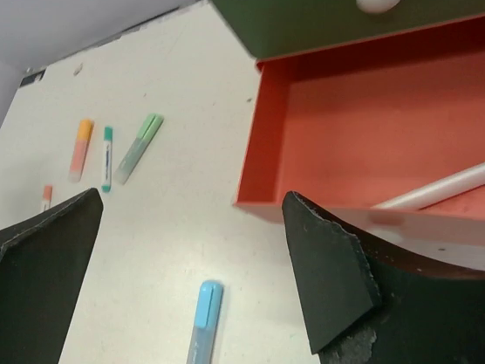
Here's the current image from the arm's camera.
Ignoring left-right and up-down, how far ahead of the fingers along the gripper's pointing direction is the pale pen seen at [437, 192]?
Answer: Estimated 42 millimetres.
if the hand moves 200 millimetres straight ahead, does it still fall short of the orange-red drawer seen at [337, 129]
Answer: No
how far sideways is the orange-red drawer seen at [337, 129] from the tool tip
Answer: For the orange-red drawer seen at [337, 129]: 113 millimetres right.
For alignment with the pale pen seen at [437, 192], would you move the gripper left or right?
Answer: Right for the pale pen seen at [437, 192].
